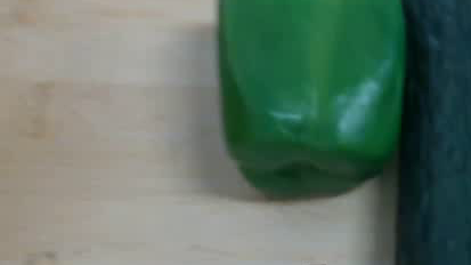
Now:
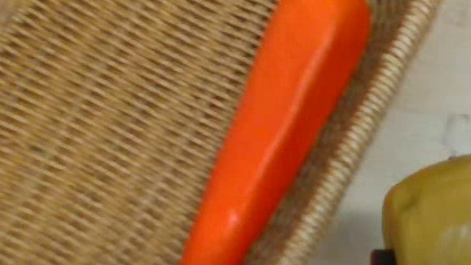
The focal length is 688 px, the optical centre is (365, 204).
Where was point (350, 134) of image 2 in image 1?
out of view
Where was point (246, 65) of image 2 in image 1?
out of view
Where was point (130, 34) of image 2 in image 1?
out of view
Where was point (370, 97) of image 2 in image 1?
out of view
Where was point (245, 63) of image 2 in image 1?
out of view
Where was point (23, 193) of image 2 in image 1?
out of view
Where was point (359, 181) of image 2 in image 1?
out of view
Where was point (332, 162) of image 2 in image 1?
out of view
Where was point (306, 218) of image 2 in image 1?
out of view
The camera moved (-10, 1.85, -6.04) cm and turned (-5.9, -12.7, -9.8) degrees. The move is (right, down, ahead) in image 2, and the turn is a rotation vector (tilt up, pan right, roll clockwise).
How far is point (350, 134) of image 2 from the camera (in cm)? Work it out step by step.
Same point in image 1: out of view, so can't triangulate
Depth by eye ~ 25.0 cm
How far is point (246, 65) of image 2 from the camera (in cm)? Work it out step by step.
Same point in image 1: out of view, so can't triangulate
Depth by eye ~ 34.0 cm
